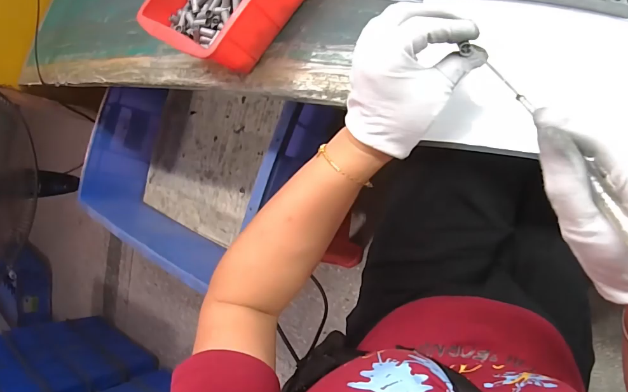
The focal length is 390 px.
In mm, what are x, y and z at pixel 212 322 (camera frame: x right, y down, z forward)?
(-89, 101, 309)

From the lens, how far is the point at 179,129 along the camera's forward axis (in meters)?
0.986

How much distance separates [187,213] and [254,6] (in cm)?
64.8

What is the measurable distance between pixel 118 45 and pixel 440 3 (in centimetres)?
52.0

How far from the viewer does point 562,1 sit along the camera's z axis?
0.917ft

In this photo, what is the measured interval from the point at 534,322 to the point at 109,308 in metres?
2.183

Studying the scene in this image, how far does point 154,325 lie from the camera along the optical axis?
1740 mm

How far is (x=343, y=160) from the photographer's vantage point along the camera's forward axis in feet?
0.970

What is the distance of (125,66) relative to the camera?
553 millimetres

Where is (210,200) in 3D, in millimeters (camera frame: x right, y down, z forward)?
(-241, 6, 880)

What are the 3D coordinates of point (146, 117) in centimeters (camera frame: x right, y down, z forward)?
(-43.9, -20.8, 93.4)

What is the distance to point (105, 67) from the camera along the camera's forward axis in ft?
1.913

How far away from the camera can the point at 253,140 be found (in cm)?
84.5

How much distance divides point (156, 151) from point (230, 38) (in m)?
0.728

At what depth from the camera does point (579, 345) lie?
0.346 meters

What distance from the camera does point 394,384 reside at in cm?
22.0
